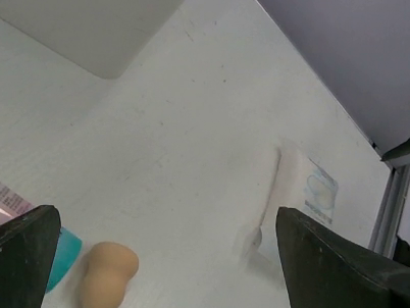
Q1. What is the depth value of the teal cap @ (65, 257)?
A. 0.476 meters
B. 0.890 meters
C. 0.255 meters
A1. C.

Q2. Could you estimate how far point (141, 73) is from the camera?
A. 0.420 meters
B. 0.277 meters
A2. A.

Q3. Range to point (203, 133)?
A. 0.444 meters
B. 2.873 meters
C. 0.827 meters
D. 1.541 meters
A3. A.

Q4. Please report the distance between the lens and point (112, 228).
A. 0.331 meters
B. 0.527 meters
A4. A.

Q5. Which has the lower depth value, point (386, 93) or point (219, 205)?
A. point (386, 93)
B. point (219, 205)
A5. B.

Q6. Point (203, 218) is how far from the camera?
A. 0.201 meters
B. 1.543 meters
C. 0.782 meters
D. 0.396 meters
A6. D.

